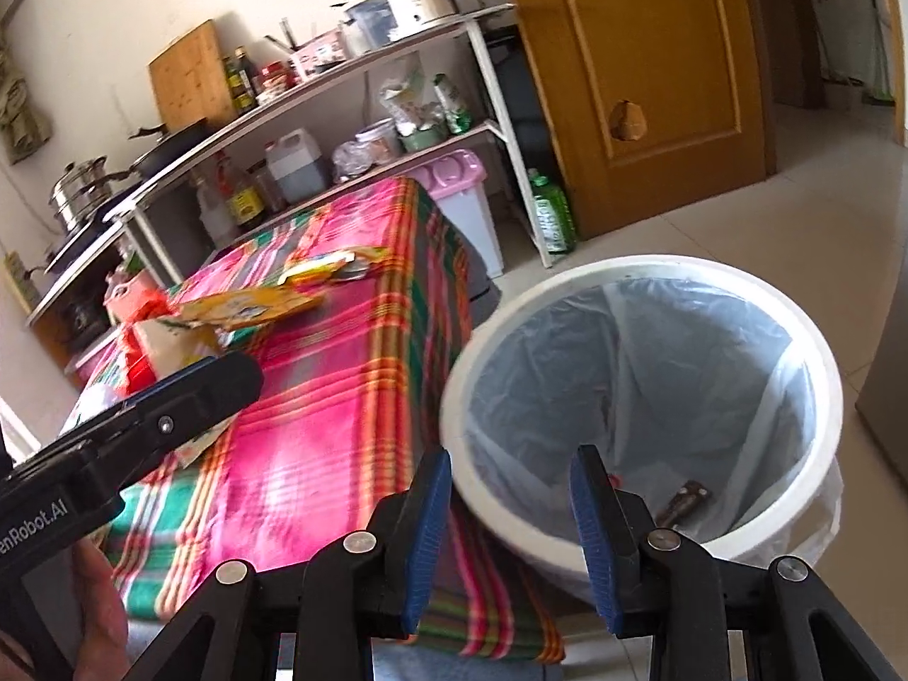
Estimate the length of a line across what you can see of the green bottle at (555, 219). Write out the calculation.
Actual size ~ 23.7 cm
Edge pixels: (541, 174), (566, 254)
Size in the image = sqrt((566 - 541)**2 + (254 - 174)**2) = 84 px
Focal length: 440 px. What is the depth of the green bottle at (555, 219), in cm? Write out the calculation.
Distance from the camera = focal length * actual size / size in the image = 440 * 23.7 / 84 = 124.1 cm
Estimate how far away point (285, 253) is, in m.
0.463
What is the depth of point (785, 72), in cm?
173.4
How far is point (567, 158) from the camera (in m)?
1.102
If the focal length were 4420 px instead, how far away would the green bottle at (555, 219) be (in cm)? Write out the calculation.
Distance from the camera = focal length * actual size / size in the image = 4420 * 23.7 / 84 = 1247.1 cm
